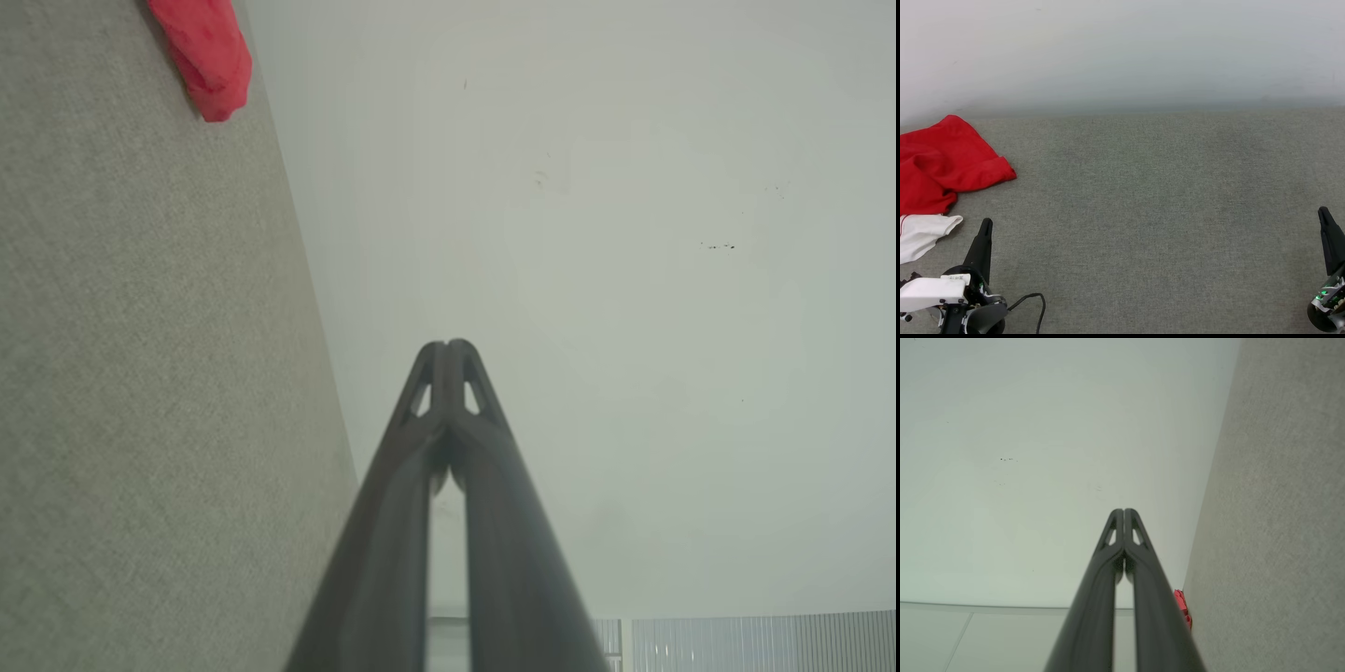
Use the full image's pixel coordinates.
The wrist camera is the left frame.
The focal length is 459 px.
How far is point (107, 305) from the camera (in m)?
0.164
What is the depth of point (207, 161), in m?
0.229
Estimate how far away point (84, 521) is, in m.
0.154
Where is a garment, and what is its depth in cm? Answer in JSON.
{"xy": [206, 56], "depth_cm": 20.3}
